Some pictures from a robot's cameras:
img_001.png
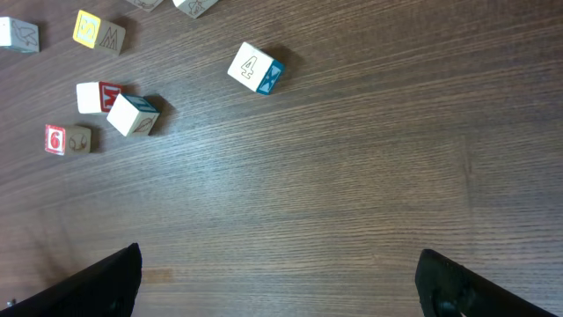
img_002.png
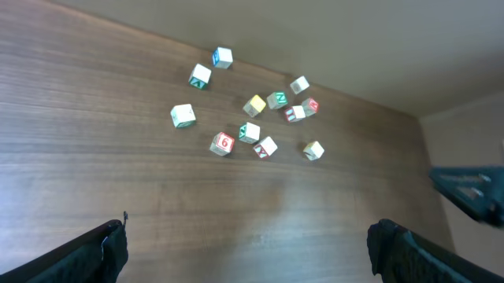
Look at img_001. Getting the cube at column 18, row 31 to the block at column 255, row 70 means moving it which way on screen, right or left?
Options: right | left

right

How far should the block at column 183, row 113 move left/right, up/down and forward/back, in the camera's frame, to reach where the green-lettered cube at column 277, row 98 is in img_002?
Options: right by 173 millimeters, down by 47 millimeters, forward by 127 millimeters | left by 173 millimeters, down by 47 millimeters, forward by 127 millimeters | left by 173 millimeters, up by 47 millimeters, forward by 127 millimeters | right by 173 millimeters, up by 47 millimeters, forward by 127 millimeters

right by 173 millimeters, up by 47 millimeters, forward by 127 millimeters

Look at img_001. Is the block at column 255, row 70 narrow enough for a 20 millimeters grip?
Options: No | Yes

No

